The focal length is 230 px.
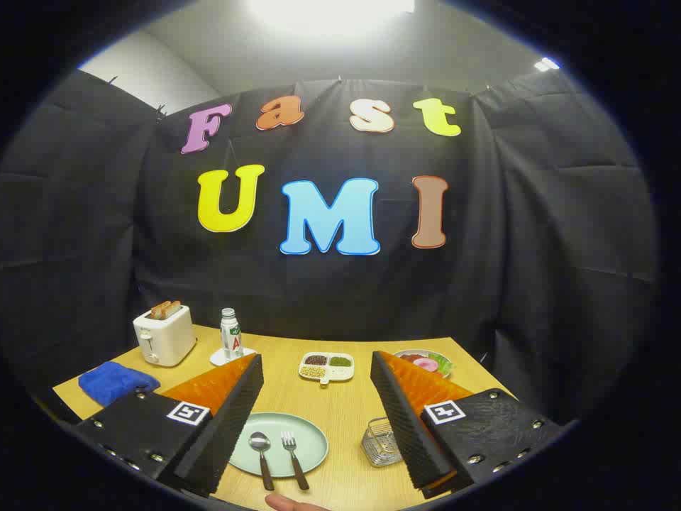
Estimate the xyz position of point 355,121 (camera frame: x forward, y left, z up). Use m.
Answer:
(0.589, -0.058, 0.459)

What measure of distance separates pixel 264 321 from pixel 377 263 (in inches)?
14.89

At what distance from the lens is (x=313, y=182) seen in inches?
24.09

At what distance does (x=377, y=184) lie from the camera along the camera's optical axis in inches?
23.67

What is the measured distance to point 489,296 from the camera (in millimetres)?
593

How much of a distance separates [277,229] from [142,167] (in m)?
0.716

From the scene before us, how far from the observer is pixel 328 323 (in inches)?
24.93

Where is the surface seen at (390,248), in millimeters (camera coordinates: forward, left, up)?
(613, -134, 21)

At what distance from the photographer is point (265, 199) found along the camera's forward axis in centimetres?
62.0

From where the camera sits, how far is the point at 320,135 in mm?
601

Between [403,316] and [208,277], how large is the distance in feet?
1.994

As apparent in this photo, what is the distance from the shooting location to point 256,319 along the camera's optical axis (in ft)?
2.107

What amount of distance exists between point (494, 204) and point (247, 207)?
2.389 feet

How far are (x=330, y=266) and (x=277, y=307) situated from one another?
0.682ft

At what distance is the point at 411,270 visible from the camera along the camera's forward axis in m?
0.615

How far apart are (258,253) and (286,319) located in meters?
0.234

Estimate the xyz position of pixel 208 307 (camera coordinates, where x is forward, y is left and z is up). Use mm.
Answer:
(648, 425, -192)

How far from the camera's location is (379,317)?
627mm
